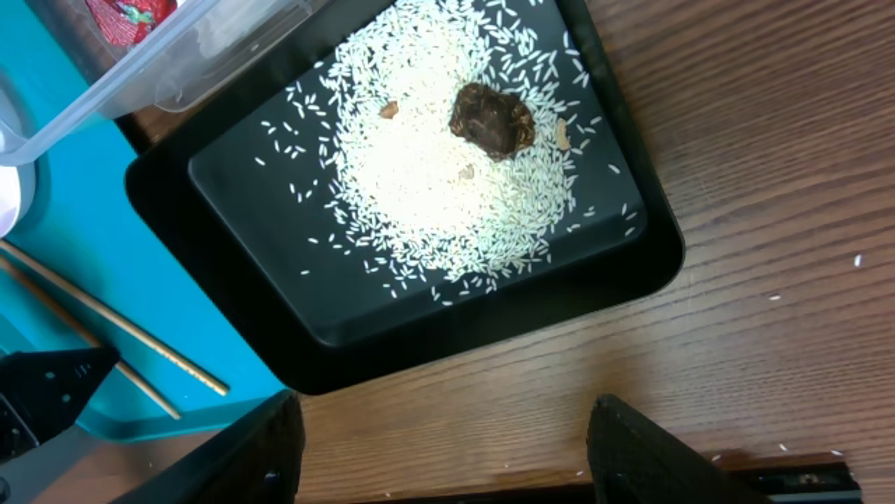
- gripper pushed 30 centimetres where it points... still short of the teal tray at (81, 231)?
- no
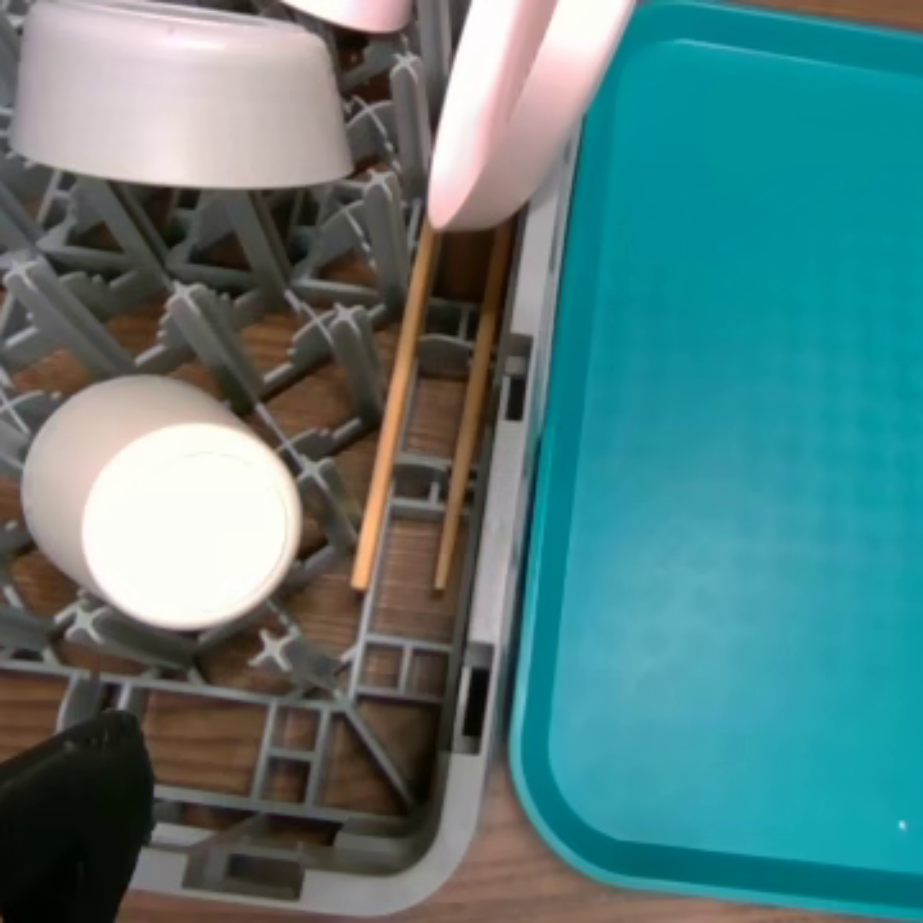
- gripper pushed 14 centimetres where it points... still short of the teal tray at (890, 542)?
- yes
